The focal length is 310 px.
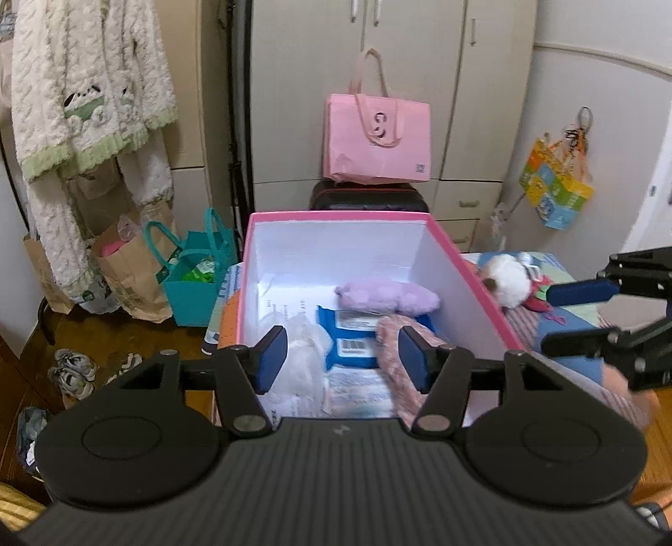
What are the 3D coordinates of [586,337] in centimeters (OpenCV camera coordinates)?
(13.8, 4.3, 13.1)

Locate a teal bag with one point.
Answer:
[193, 277]

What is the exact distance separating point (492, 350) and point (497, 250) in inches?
44.56

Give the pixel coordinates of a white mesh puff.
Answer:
(305, 357)

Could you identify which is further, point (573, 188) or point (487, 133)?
point (487, 133)

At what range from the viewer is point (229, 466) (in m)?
0.044

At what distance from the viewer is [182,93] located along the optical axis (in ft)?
2.789

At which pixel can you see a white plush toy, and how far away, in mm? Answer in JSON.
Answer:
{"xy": [508, 279], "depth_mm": 357}

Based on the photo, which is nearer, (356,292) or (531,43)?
(356,292)

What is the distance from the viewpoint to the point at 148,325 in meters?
1.083

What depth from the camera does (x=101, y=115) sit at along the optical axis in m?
0.519

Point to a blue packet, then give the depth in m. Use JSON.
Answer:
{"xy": [357, 334], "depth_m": 0.316}

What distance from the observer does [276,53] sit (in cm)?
76.2

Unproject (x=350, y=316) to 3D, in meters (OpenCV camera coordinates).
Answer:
(0.011, 0.062, 0.338)

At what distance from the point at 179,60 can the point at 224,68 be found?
23.5 centimetres

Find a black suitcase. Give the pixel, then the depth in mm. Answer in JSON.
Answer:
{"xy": [370, 202], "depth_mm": 913}

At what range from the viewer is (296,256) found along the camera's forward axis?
364mm

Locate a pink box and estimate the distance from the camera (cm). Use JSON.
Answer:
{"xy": [336, 216], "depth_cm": 34.2}

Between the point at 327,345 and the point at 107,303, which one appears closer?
the point at 327,345

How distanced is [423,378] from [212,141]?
3.795 ft

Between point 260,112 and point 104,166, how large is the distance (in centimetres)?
61.5

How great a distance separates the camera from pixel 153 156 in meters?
0.886

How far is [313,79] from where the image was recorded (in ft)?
2.732
